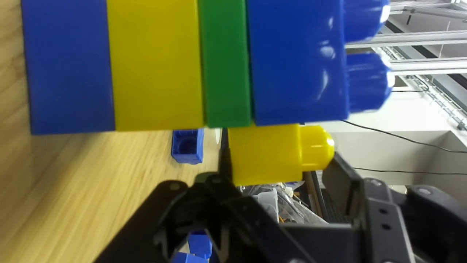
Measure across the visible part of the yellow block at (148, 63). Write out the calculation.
Physical span ≈ 3.9 cm
Edges: (111, 66), (200, 61)
Span in the image = √((200 − 111)² + (66 − 61)²) = 89 px
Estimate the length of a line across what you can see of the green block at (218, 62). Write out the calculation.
Physical span ≈ 1.9 cm
Edges: (202, 64), (248, 61)
Span in the image = √((248 − 202)² + (64 − 61)²) = 46 px
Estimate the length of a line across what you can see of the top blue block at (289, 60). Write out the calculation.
Physical span ≈ 3.7 cm
Edges: (251, 63), (345, 57)
Span in the image = √((345 − 251)² + (63 − 57)²) = 94 px
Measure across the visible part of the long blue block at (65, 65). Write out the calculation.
Physical span ≈ 3.5 cm
Edges: (26, 68), (109, 62)
Span in the image = √((109 − 26)² + (68 − 62)²) = 83 px
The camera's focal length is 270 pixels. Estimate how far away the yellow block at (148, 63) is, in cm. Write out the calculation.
Depth = focal length × physical span ÷ span in the image = 270 × 3.9 ÷ 89 = 11.8 cm
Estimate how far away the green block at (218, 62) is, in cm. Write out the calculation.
Depth = focal length × physical span ÷ span in the image = 270 × 1.9 ÷ 46 = 11.2 cm
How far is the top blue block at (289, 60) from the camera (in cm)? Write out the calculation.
Depth = focal length × physical span ÷ span in the image = 270 × 3.7 ÷ 94 = 10.6 cm
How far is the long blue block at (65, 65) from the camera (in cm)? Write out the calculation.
Depth = focal length × physical span ÷ span in the image = 270 × 3.5 ÷ 83 = 11.4 cm
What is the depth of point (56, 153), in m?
0.136
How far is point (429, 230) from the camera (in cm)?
11.5
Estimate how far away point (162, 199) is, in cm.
10.5
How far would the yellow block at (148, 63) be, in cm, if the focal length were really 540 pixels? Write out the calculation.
Depth = focal length × physical span ÷ span in the image = 540 × 3.9 ÷ 89 = 23.7 cm
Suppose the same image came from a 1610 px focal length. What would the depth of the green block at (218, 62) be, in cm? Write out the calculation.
Depth = focal length × physical span ÷ span in the image = 1610 × 1.9 ÷ 46 = 66.5 cm
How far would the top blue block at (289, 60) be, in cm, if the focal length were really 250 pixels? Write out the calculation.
Depth = focal length × physical span ÷ span in the image = 250 × 3.7 ÷ 94 = 9.8 cm
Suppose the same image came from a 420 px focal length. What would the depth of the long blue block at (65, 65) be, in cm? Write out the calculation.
Depth = focal length × physical span ÷ span in the image = 420 × 3.5 ÷ 83 = 17.7 cm
